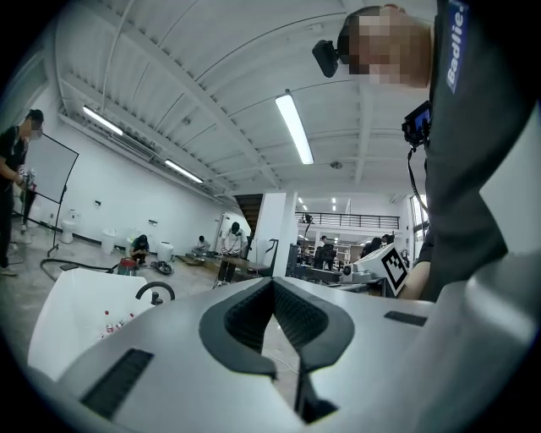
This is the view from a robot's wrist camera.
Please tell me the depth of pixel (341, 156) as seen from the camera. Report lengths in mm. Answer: Around 2143mm
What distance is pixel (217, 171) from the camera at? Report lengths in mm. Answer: Around 3557mm
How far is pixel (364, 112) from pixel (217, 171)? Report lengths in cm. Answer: Around 368.6cm
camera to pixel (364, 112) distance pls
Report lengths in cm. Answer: Around 104.6cm
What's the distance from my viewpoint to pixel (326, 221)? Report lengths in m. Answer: Around 5.839m
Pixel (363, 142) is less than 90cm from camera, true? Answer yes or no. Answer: No
